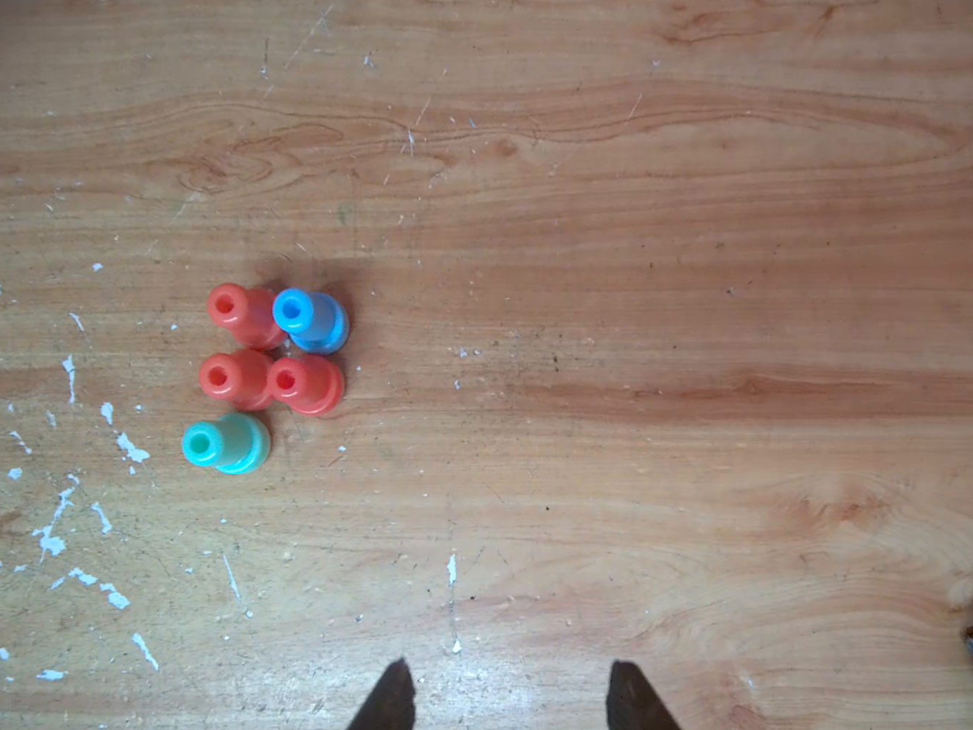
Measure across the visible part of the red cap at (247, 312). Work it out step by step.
Physical size ~ 2.4 cm
Opposite edges: (242, 345), (251, 288)
Size in the image = sqrt((251 - 242)**2 + (345 - 288)**2) = 58 px
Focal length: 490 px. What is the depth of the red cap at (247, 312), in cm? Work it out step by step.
Depth = focal length * physical size / size in the image = 490 * 2.4 / 58 = 20.3 cm
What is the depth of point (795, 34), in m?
0.241
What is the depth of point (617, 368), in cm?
23.5
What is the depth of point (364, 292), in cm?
23.6
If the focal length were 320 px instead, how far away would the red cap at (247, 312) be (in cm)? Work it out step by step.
Depth = focal length * physical size / size in the image = 320 * 2.4 / 58 = 13.2 cm
